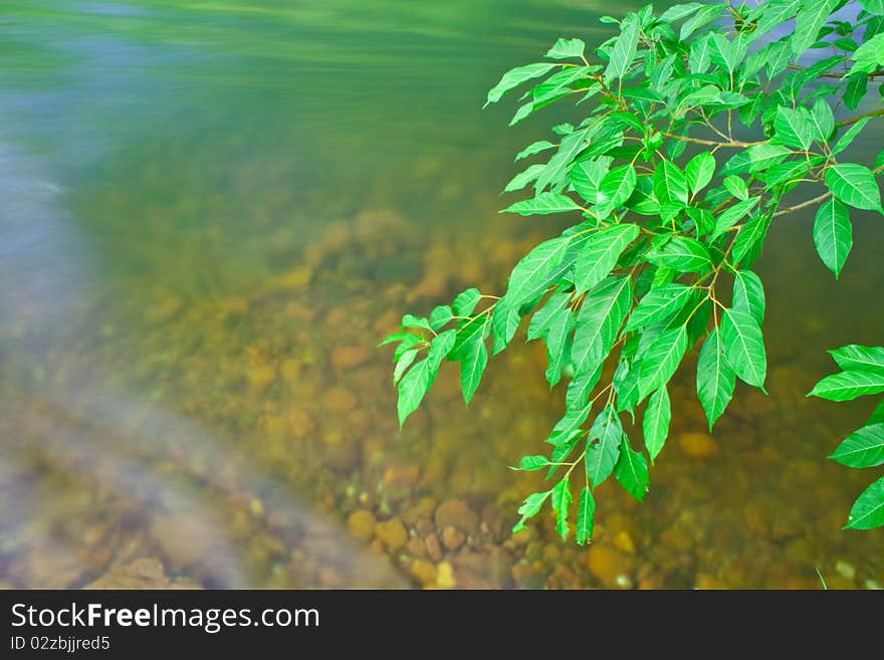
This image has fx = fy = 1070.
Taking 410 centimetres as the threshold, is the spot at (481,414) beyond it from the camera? No
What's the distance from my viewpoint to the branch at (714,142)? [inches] Around 47.5 inches
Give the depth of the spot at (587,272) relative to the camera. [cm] Around 97.4 centimetres
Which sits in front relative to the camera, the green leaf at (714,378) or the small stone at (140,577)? The green leaf
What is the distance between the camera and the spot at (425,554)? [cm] Around 146.9 centimetres
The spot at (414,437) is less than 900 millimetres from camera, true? No
